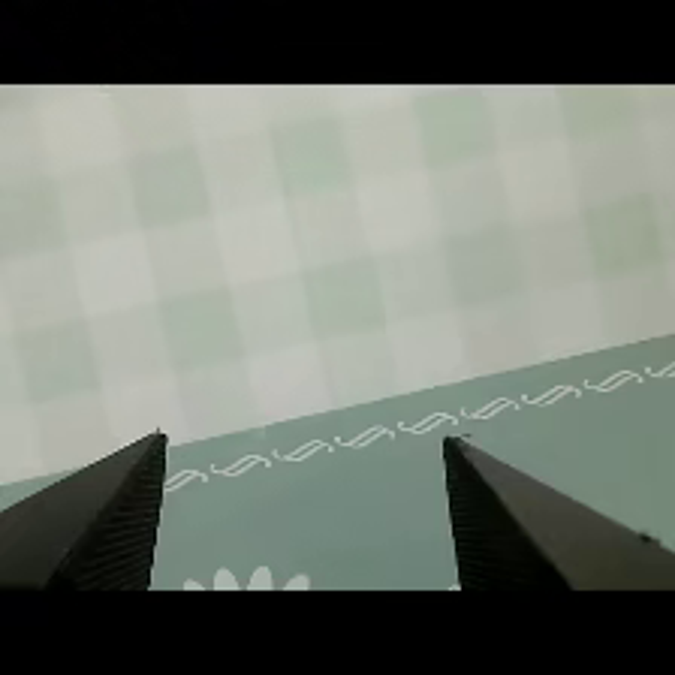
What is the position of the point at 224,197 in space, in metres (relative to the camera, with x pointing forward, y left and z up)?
(0.381, 0.047, 0.080)

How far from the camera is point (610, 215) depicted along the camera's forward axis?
15.23 inches

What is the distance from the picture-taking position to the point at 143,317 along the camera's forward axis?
382mm

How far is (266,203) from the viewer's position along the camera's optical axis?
382 mm

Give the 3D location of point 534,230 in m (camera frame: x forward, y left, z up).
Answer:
(0.386, -0.117, 0.063)

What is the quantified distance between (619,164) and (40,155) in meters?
0.306

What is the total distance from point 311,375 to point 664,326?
19.1cm

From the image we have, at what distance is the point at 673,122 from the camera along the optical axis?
38.7 cm

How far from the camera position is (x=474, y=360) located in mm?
387

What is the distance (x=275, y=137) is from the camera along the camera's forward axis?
1.252 ft

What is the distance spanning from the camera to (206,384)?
15.09 inches

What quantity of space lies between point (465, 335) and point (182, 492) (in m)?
0.172

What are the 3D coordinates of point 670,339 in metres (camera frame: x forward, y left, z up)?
(0.389, -0.191, 0.006)

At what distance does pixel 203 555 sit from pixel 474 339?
0.607 ft

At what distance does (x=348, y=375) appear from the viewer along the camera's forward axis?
15.16 inches

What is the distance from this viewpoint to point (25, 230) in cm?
37.9

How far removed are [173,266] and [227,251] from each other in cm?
3.0

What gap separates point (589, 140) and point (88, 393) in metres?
0.298
